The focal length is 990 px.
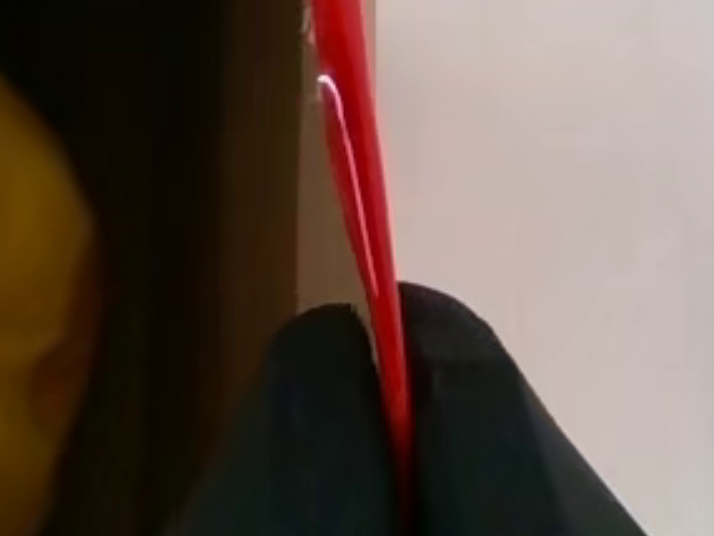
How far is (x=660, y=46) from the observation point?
0.696 ft

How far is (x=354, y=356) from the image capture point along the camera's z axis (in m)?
0.072

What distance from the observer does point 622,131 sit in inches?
8.26

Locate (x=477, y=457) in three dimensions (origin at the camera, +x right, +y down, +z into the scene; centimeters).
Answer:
(0.8, 1.2, 6.4)

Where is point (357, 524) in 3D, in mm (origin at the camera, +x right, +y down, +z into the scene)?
(0, 16, 61)

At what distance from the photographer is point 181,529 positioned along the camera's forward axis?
62 mm

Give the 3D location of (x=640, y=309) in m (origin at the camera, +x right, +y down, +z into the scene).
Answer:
(0.057, 0.008, 0.204)

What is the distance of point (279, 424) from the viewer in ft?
0.216

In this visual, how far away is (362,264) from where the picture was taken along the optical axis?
0.258 ft

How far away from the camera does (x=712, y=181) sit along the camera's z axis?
207mm

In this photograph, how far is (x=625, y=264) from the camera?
0.675 ft

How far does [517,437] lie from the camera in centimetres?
6.6
